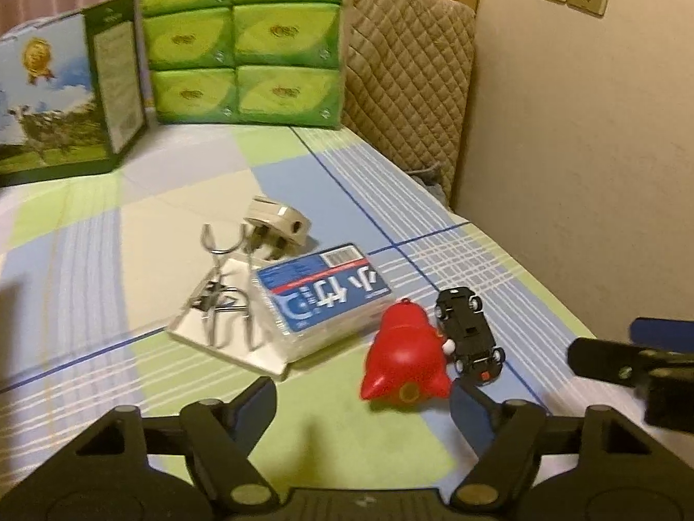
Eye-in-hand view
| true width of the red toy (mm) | 41 |
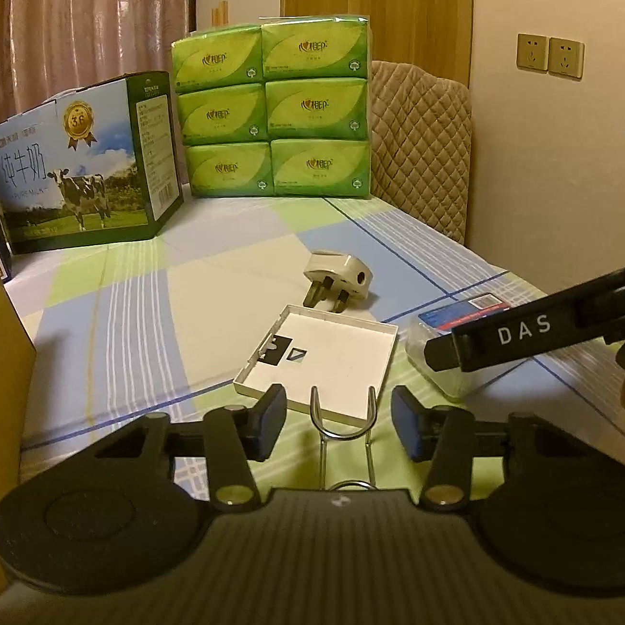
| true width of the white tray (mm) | 87 |
